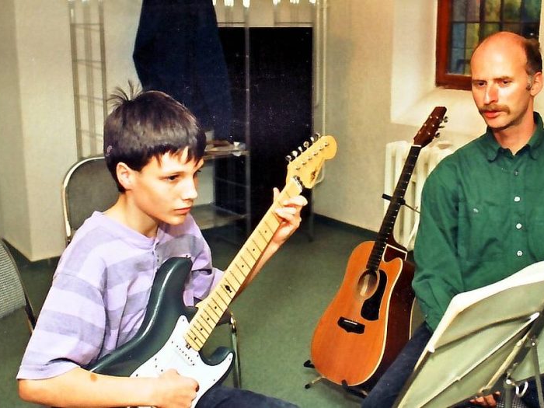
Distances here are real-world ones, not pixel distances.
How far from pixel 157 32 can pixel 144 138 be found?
6.35ft

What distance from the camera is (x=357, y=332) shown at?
7.98 ft

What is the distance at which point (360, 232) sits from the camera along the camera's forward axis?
4.06 meters

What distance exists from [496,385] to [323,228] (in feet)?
8.65

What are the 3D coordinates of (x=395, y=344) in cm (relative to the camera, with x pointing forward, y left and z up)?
(240, -40, -46)

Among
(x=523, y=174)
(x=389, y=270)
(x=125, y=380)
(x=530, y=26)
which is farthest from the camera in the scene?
(x=530, y=26)

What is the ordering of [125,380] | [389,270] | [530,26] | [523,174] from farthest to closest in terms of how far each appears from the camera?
[530,26] > [389,270] > [523,174] > [125,380]

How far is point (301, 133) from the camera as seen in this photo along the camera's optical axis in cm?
389

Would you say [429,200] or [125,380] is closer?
[125,380]

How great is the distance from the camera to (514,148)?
194cm

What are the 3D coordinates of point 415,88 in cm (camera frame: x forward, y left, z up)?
(383, -74, 60)

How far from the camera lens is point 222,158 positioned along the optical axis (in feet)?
12.3

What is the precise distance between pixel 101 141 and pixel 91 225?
2015mm

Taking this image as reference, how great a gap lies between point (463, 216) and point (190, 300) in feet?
2.50

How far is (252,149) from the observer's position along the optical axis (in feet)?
12.1

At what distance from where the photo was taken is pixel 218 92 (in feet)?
10.6

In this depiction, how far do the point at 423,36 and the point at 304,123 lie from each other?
30.1 inches

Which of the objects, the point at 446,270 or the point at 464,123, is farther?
the point at 464,123

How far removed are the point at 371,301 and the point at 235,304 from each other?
3.09 feet

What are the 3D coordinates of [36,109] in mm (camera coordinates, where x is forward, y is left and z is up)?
(3355, 1045, 422)

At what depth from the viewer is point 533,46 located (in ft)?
6.24

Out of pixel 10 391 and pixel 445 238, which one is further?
pixel 10 391

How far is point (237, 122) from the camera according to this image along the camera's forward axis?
11.7 feet
